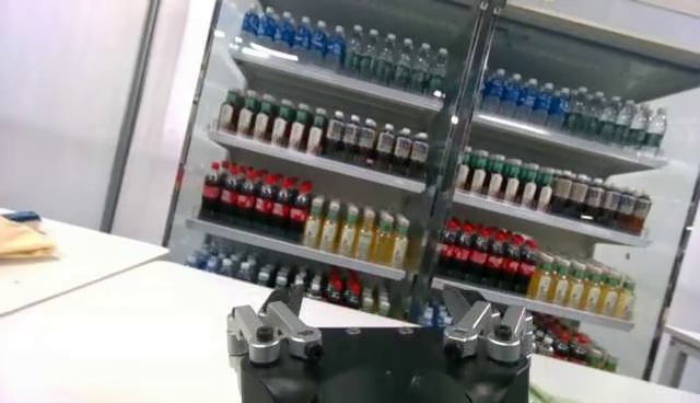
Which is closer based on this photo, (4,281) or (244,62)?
(4,281)

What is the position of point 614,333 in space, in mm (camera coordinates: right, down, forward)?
(1135, 557, 1547)

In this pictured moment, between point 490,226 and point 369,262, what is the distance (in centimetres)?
66.3

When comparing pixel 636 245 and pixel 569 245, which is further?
pixel 569 245

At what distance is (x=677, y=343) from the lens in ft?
4.007

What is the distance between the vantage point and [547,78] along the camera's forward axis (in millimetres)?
1648

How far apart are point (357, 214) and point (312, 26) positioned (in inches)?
34.16

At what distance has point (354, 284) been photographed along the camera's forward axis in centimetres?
148.6

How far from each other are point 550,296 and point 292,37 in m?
1.499

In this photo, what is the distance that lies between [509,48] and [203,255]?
1543 millimetres

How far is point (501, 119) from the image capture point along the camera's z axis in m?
1.468

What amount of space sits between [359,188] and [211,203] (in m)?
0.659

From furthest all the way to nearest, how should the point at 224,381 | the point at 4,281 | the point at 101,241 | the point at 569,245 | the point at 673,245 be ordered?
the point at 569,245, the point at 673,245, the point at 101,241, the point at 4,281, the point at 224,381

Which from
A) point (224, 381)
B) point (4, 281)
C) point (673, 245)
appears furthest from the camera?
point (673, 245)

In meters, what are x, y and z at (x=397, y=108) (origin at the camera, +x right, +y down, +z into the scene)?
(0.193, -0.420, 1.575)

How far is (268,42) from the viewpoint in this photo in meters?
1.457

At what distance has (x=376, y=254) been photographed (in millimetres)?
1453

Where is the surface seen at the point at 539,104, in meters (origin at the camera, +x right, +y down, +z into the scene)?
(0.786, -0.423, 1.506)

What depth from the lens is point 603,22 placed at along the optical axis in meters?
1.295

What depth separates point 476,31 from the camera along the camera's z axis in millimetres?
1306

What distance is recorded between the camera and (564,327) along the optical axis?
1561 mm

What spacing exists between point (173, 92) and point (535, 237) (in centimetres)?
208.9

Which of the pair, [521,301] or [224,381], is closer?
[224,381]
